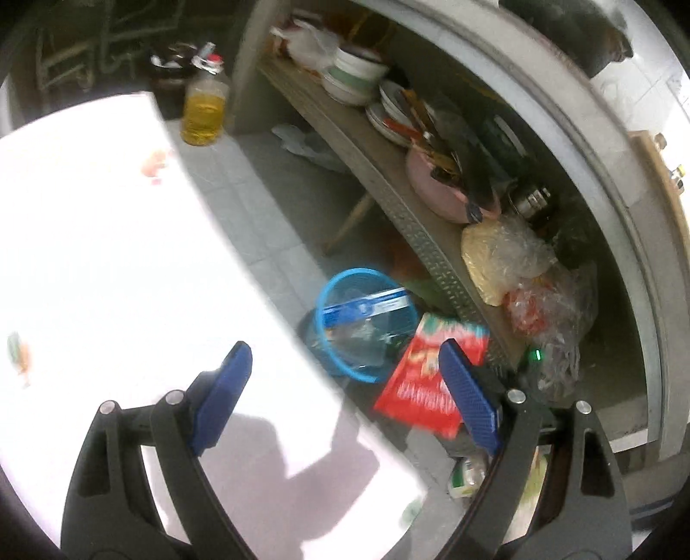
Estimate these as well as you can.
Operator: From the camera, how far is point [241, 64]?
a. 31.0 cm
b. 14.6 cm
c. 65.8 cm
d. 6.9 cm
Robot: c. 65.8 cm
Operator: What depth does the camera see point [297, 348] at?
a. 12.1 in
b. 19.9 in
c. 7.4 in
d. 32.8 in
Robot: c. 7.4 in
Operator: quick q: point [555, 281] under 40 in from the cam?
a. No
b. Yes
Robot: b. Yes
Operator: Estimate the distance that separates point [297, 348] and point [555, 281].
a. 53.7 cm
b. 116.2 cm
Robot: a. 53.7 cm
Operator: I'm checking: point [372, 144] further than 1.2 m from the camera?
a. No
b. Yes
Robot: a. No
